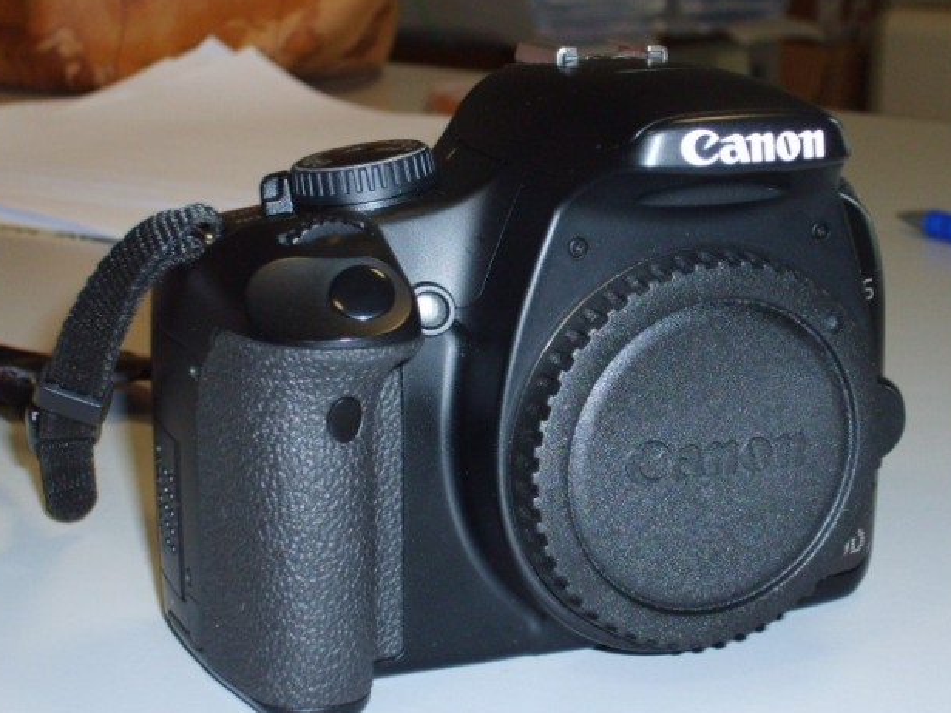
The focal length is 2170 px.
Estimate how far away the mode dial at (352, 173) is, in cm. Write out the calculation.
Edges: (288, 183), (435, 167)
Actual span ≈ 2.5 cm
Span in pixels = √((435 − 288)² + (183 − 167)²) = 148 px
Depth = focal length × actual span ÷ span in pixels = 2170 × 2.5 ÷ 148 = 36.7 cm
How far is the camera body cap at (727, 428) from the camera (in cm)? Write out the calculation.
Edges: (703, 254), (703, 649)
Actual span ≈ 6.6 cm
Span in pixels = 649 − 254 = 395 px
Depth = focal length × actual span ÷ span in pixels = 2170 × 6.6 ÷ 395 = 36.3 cm
